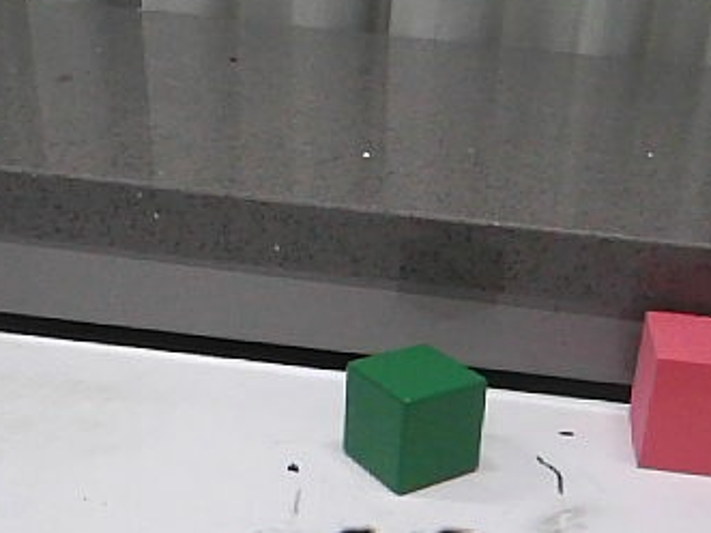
Question: Teleop here, how wide is the green cube @ [413, 402] so I can set the jaws?
Answer: 6.4 centimeters

Question: How long would a straight line from the green cube @ [413, 402] to the pink cube @ [709, 372] be?
Answer: 14.3 centimeters

Question: From the camera, how far is the green cube @ [413, 402]?
Answer: 46.4 centimeters

Question: how far away is the pink cube @ [709, 372] from the camera in this shot
Answer: 49.5 centimeters

